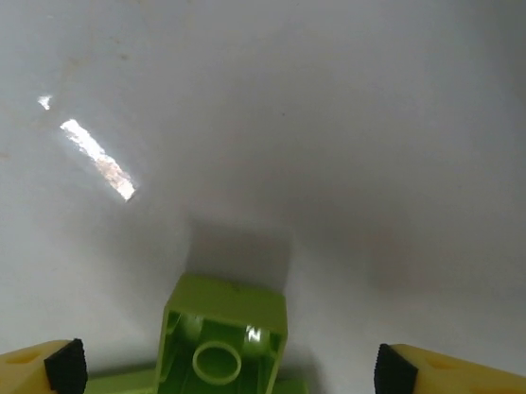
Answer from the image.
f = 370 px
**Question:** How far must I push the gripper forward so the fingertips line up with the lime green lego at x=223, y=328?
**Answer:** approximately 1 cm

